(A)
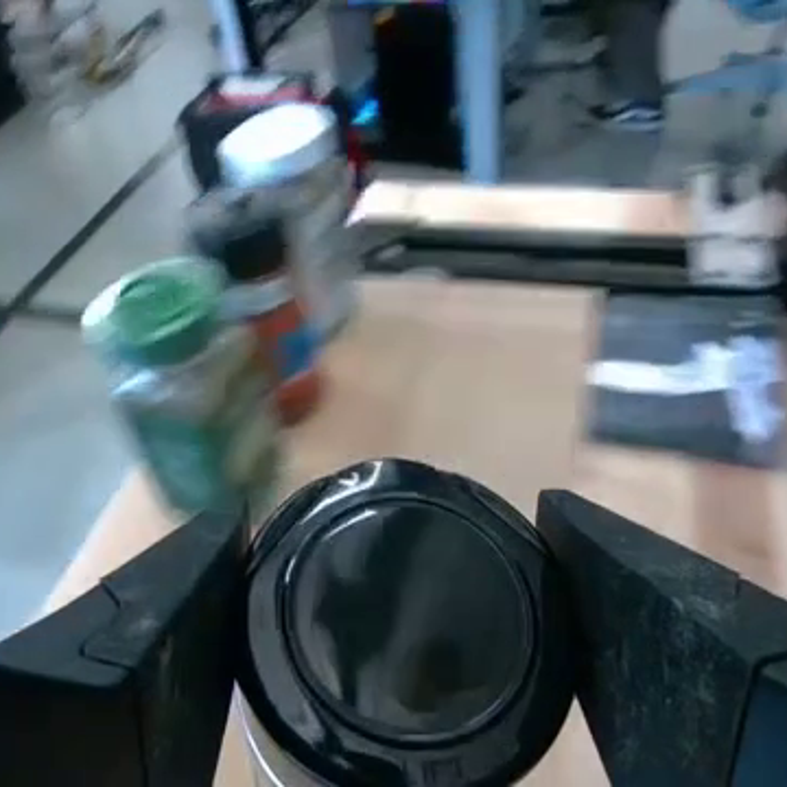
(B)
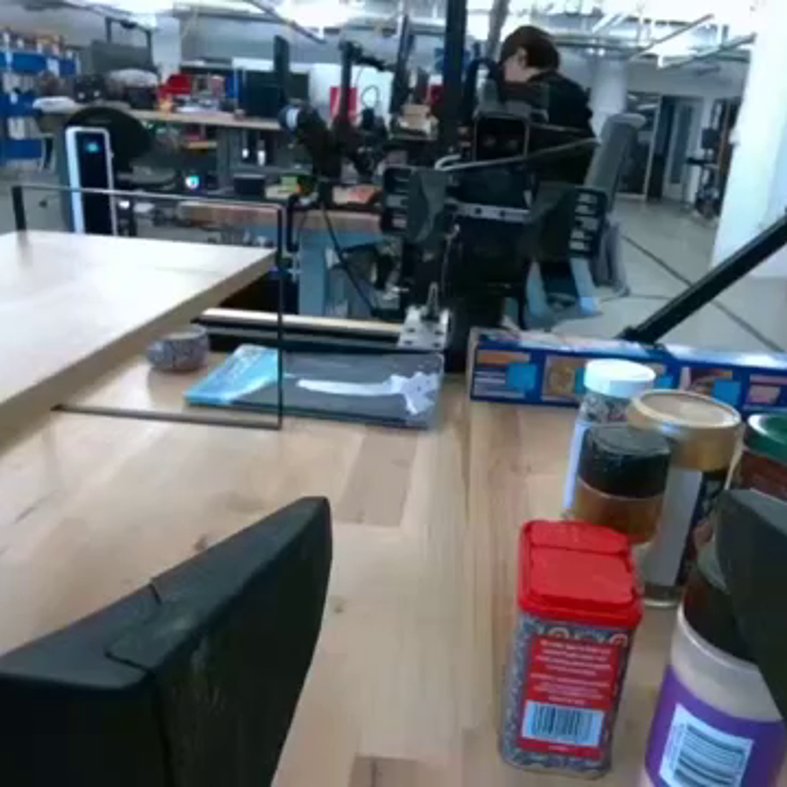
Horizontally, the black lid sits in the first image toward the left.
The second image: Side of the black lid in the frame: right.
